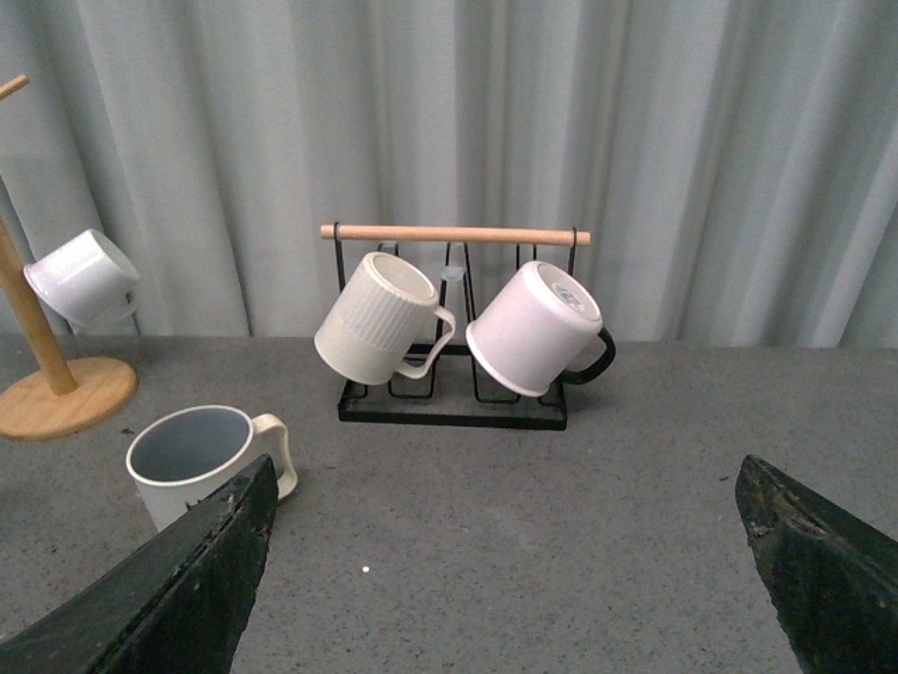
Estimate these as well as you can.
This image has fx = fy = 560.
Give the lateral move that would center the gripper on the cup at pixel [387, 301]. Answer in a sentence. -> The horizontal offset in the image from the tool tip to the cup at pixel [387, 301] is 6.1cm left.
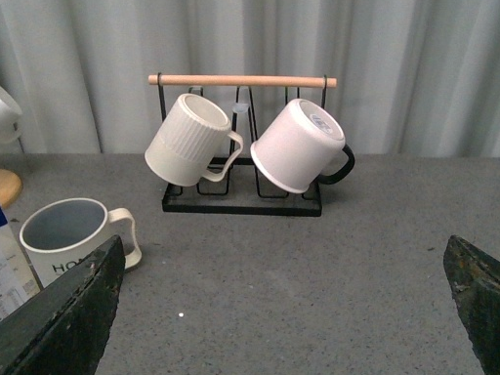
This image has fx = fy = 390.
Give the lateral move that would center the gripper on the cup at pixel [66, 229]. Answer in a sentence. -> The horizontal offset in the image from the tool tip to the cup at pixel [66, 229] is 20.6cm left.
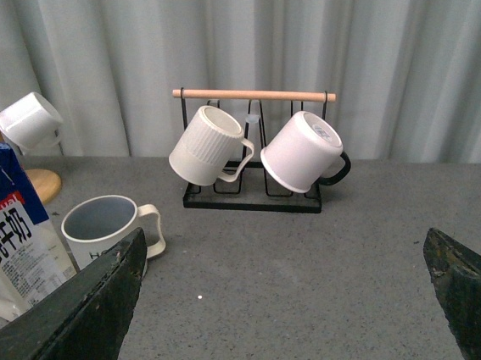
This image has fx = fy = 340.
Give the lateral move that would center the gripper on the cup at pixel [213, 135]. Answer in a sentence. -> The horizontal offset in the image from the tool tip to the cup at pixel [213, 135] is 6.1cm left.
